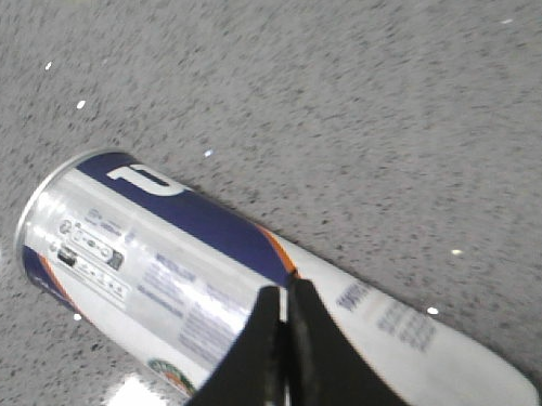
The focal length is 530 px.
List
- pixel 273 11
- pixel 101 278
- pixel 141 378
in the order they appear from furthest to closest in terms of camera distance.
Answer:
pixel 273 11 > pixel 141 378 > pixel 101 278

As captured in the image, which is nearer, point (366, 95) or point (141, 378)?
point (141, 378)

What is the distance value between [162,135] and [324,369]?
0.263 metres

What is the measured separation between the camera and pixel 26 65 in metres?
0.368

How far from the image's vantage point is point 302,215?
28.7 cm

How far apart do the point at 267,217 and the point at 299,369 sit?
206 mm

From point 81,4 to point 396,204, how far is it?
26.9 cm

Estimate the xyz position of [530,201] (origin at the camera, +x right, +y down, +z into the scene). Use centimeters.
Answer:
(13.0, -0.1, 26.7)

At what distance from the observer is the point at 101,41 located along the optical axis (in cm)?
36.5

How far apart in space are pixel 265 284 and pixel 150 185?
0.246 ft

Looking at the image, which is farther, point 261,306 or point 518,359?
point 518,359

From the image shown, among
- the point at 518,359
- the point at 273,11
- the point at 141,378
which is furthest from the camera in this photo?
the point at 273,11

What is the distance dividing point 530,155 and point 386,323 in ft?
0.445

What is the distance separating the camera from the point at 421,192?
28.0 centimetres

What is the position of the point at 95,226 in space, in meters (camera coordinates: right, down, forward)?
(-0.073, 0.010, 0.224)

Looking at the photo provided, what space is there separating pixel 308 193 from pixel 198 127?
8.2cm

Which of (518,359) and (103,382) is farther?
(103,382)

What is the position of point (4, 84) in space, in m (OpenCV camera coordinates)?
(-0.181, -0.080, 0.364)

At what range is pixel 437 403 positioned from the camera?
0.184 meters

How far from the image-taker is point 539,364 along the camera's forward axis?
0.781ft

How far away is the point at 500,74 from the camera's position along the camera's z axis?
0.300m

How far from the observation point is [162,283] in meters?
0.208

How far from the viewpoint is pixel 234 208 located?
0.969ft
